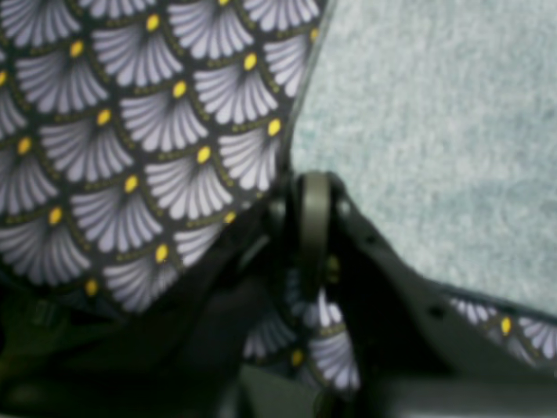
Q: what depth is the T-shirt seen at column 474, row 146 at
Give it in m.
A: 0.124 m
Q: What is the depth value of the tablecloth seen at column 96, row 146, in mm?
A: 122 mm
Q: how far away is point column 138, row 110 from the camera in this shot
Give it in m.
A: 0.123 m
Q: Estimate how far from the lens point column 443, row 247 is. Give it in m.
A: 0.122 m
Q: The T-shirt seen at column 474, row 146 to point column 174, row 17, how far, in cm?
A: 12.9 cm
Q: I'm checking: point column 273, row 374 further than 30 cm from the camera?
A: no
